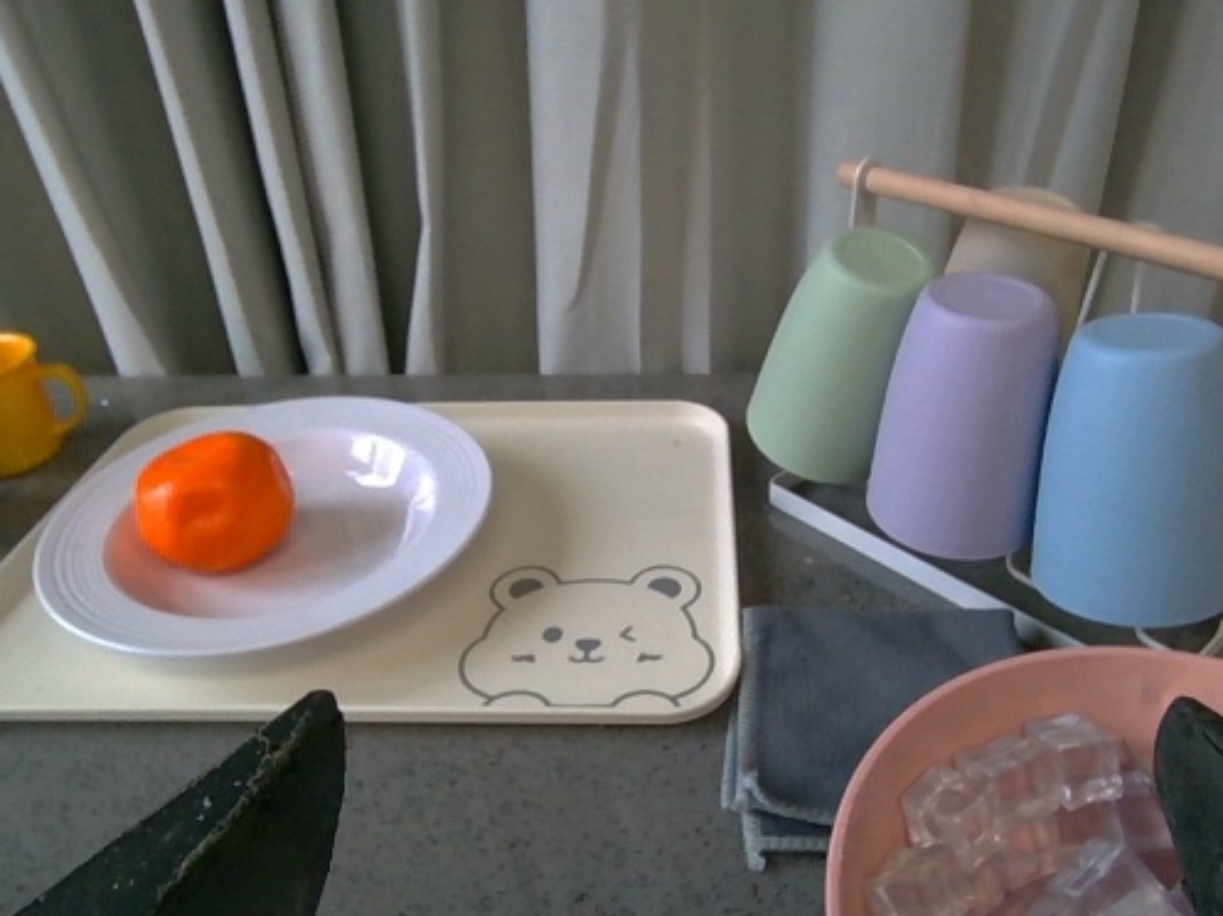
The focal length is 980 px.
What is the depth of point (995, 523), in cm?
40.6
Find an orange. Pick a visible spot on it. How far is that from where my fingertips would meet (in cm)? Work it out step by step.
Where the fingertips would meet: at (747, 724), depth ~ 10.0 cm
Orange: at (212, 498), depth ~ 46.9 cm
Forward = object depth - fingertip depth = 46.9 - 10.0 = 36.9 cm
Right of the fingertips ~ -22.7 cm
Down from the fingertips ~ -2.5 cm
Total distance = sqrt(forward**2 + right**2 + down**2) = sqrt(36.9**2 + (-22.7)**2 + (-2.5)**2) = 43.4 cm
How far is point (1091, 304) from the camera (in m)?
0.469
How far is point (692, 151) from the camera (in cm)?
60.2
